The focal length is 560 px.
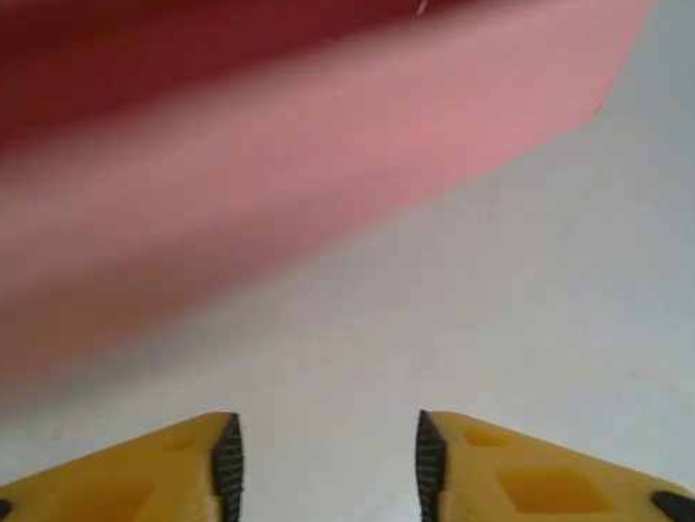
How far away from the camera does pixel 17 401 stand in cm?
13.5

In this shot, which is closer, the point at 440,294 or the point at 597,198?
the point at 440,294

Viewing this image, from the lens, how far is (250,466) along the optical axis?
15.4cm

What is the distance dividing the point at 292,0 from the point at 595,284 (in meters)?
0.147

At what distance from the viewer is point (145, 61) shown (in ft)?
0.513

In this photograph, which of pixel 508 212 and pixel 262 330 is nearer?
pixel 262 330

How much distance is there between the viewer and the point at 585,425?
19.6cm

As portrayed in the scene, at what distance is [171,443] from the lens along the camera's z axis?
0.079m

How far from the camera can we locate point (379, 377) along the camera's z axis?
17.1 cm

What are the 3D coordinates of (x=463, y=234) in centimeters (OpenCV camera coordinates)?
(3.8, -0.9, 18.7)

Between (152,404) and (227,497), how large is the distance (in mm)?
65

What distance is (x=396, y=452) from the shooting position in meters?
0.170

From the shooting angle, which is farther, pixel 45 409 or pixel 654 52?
pixel 654 52

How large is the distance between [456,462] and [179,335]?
97 millimetres

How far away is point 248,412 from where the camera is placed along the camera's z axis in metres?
0.155

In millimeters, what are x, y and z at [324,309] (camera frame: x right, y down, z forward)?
(-7, 14, 166)

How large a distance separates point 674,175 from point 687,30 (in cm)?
6.8
